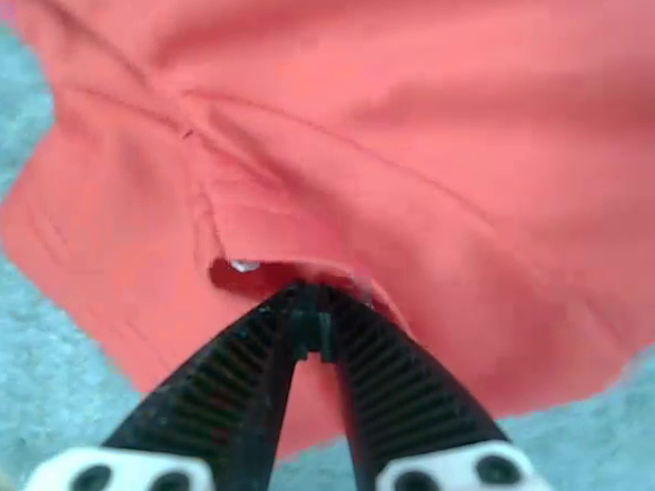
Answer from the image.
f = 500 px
At what distance from the camera does the red shirt located at (424,150) appear? Roughly is fine.
It's about 131 millimeters away.
At what distance from the camera does the point at (612,52) appear? Roughly is fine.
It's about 123 millimeters away.
At what distance from the camera does the point at (22,48) appear? Roughly is fine.
It's about 117 millimeters away.
At what distance from the camera does the point at (391,237) appear? Roughly is fine.
It's about 139 millimeters away.
At what distance from the camera does the point at (48,346) appear? Roughly is fine.
It's about 149 millimeters away.
